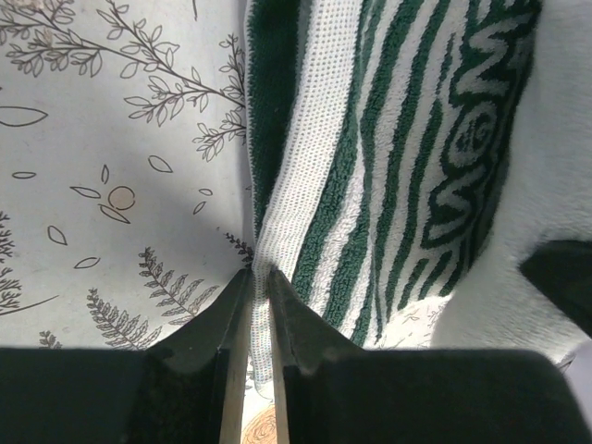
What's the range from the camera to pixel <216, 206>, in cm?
12.8 cm.
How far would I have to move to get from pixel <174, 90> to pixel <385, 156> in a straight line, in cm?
8.0 cm.
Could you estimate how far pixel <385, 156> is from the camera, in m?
0.149 m.
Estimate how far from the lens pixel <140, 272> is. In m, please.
0.121 m.
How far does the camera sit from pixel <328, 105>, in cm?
11.2 cm.
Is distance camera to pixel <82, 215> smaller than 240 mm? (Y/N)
Y.
